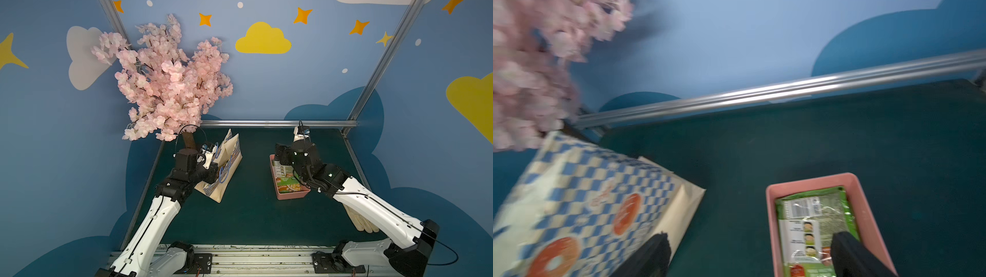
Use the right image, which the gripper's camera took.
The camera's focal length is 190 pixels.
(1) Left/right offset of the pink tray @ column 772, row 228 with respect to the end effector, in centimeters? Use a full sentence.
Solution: Relative to the jaws, the side-to-side position of the pink tray @ column 772, row 228 is 4 cm to the right.
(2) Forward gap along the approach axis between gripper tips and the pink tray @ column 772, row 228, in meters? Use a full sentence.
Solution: Only counting the approach direction, the pink tray @ column 772, row 228 is forward of the fingertip plane by 0.17 m.
